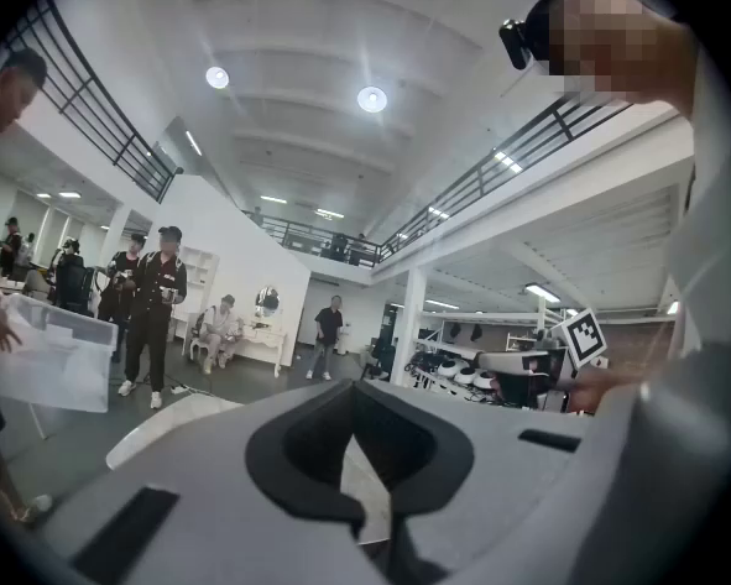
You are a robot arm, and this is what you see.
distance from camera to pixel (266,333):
2.9 meters
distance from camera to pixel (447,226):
2.4 meters
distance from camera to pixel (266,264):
3.4 meters
